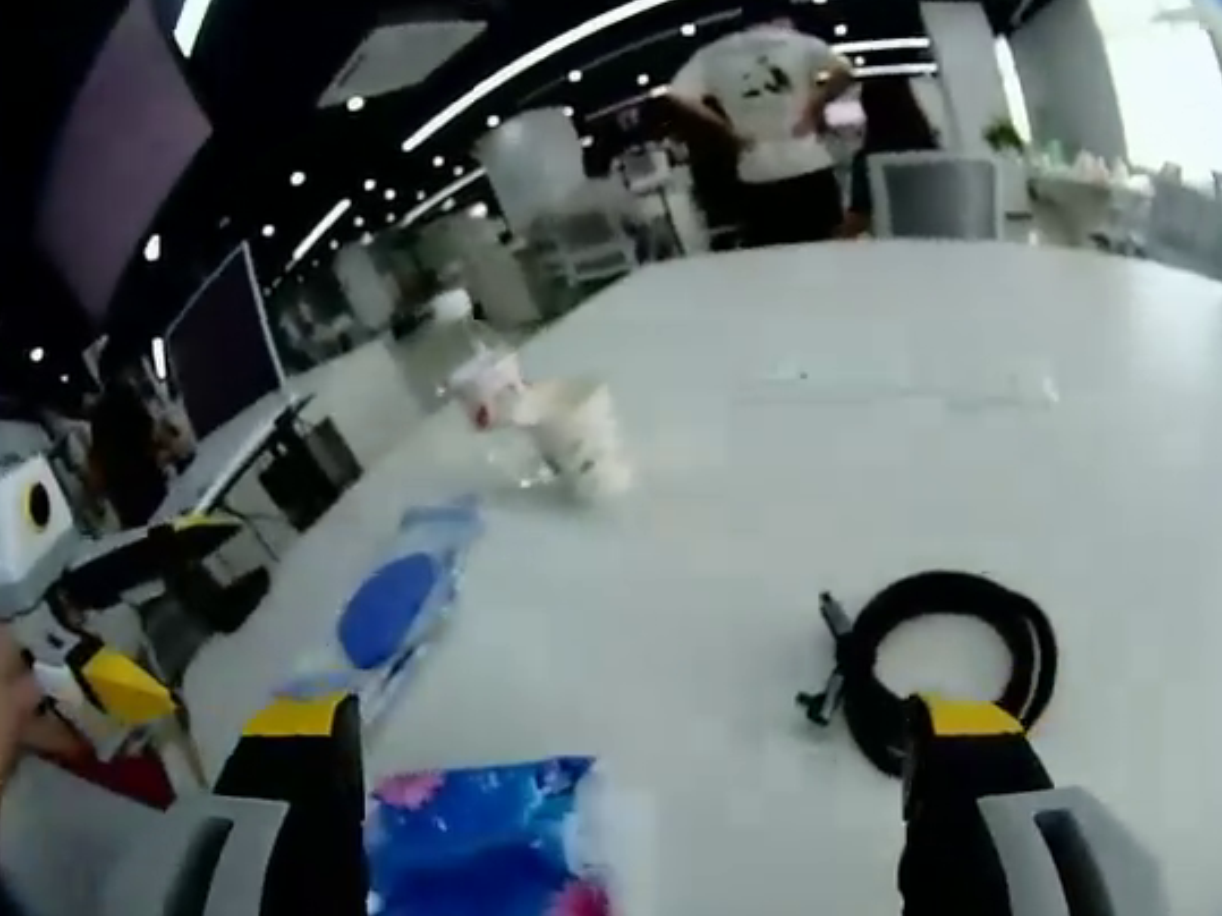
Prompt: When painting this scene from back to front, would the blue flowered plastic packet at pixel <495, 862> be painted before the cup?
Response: no

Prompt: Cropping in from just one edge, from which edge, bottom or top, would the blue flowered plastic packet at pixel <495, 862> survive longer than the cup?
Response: top

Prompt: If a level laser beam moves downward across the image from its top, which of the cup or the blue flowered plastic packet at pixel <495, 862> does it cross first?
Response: the cup

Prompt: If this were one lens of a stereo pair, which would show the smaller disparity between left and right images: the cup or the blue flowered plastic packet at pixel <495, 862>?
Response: the cup

